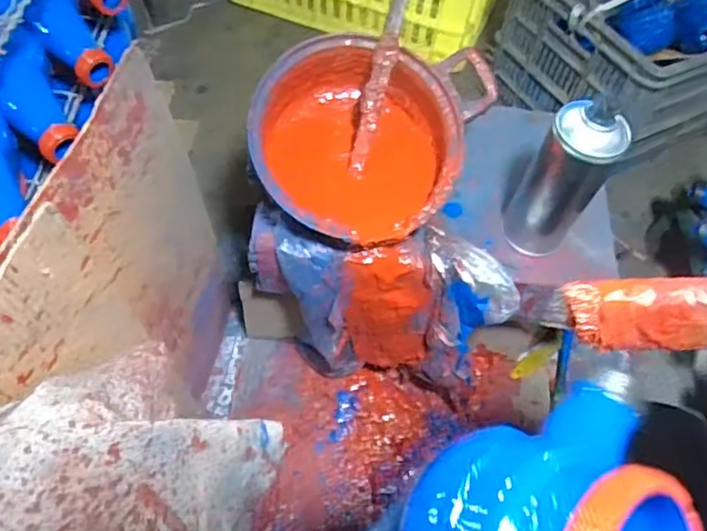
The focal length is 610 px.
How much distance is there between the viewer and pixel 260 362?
2.717ft

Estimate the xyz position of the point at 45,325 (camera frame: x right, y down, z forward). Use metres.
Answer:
(-0.220, 0.043, 0.434)

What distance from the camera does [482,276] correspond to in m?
0.594

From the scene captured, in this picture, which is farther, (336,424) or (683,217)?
(683,217)

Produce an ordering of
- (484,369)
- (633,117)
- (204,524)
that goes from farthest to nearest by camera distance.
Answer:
(633,117)
(484,369)
(204,524)

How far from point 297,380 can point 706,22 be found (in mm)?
823

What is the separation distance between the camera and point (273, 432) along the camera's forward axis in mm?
546

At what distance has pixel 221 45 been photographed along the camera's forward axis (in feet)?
4.114

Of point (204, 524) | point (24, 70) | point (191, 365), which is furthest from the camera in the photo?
point (191, 365)

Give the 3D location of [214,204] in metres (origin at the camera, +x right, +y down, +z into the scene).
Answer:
(-0.236, -0.104, 1.027)

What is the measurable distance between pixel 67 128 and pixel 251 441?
0.288 meters

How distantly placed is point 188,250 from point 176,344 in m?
0.106

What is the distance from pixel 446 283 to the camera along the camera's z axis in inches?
23.76

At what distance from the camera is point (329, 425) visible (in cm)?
78.0

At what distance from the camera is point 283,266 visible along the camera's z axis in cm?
60.3

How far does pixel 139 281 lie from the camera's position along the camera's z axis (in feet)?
1.865

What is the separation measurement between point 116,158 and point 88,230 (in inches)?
2.54

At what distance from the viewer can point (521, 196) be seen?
2.004 ft

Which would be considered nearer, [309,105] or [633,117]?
[309,105]

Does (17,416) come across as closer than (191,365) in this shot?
Yes

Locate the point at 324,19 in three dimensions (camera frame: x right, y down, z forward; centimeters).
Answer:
(-5.8, -49.4, 122.3)

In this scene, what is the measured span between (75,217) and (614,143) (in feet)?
1.433

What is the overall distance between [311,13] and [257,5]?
0.374ft
